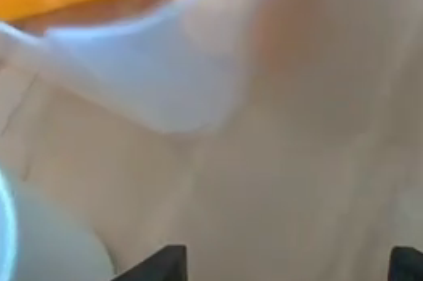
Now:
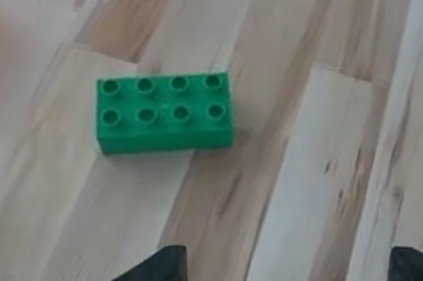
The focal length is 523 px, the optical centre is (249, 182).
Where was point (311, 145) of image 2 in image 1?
out of view
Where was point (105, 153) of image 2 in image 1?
out of view
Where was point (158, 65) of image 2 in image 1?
out of view
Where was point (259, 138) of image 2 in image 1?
out of view
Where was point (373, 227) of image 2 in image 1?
out of view
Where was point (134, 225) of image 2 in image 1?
out of view
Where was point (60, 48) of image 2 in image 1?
out of view
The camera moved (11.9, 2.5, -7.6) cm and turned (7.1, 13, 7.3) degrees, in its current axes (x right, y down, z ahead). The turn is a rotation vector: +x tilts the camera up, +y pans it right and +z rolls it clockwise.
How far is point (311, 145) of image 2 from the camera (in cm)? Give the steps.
In image 1: out of view, so can't triangulate
Depth by eye: about 26.9 cm
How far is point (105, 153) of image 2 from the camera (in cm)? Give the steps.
In image 1: out of view, so can't triangulate
Depth by eye: about 25.7 cm
